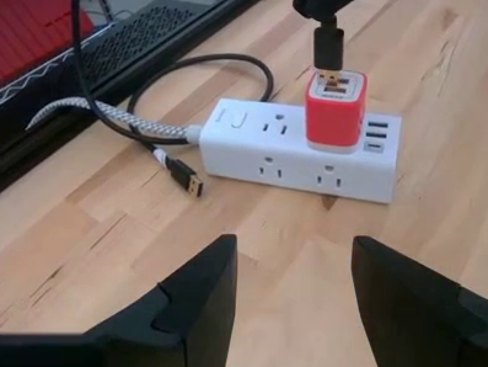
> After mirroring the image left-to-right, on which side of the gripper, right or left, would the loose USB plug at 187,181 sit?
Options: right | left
right
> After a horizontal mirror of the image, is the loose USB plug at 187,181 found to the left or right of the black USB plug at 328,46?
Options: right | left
right
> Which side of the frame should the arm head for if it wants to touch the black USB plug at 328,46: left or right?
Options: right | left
right
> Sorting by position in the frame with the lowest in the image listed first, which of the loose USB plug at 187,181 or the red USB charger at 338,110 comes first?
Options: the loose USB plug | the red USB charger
the loose USB plug
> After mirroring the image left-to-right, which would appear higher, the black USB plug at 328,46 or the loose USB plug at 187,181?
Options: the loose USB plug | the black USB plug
the black USB plug
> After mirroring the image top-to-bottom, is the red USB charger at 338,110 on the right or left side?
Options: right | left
right
